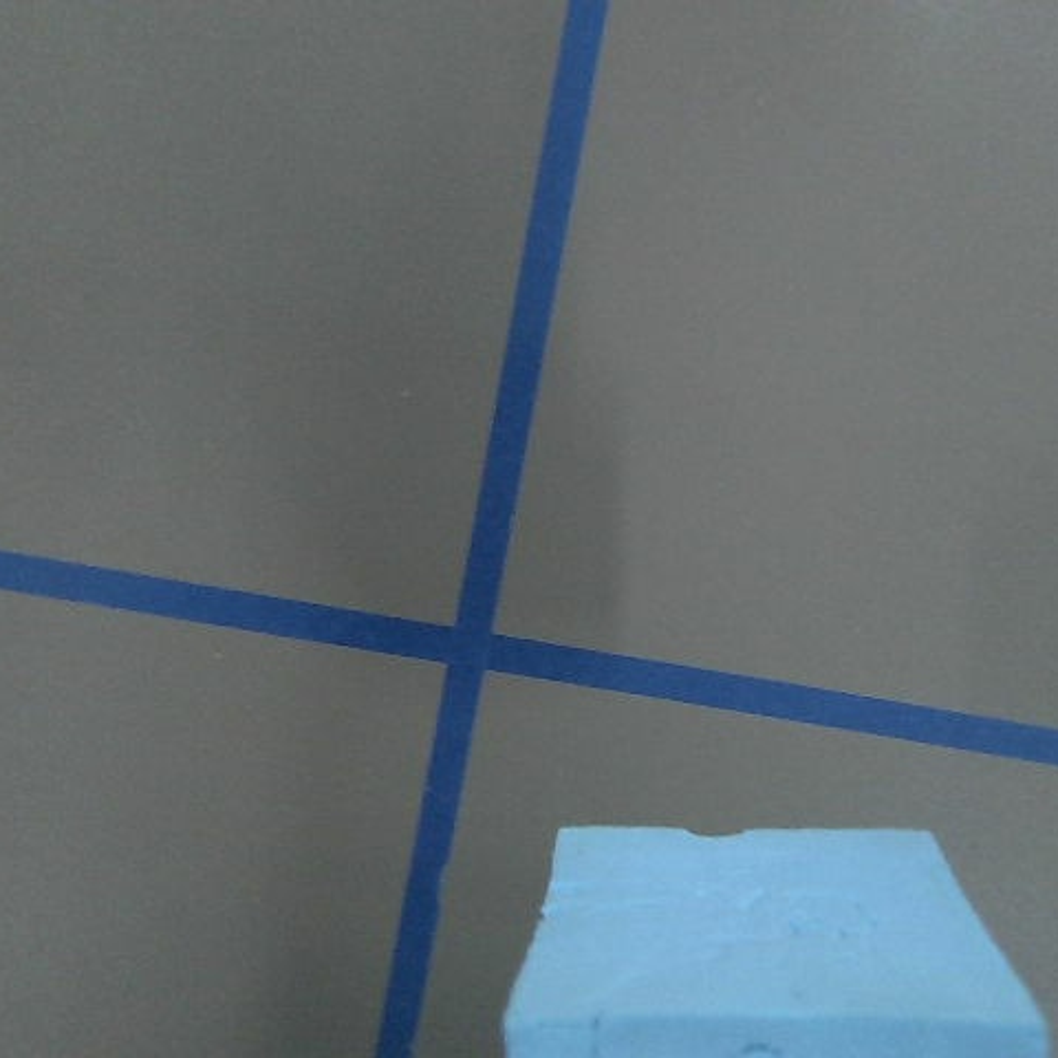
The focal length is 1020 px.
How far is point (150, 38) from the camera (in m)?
0.255
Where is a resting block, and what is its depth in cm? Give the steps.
Position in the image: (759, 942)
Edges: (534, 942), (992, 942)
Size in pixels = 992 - 534 = 458 px
Actual size ≈ 5.4 cm
Distance from the camera = focal length × actual size / size in pixels = 1020 × 5.4 / 458 = 12.0 cm
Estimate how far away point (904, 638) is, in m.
0.277
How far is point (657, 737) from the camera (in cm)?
27.5
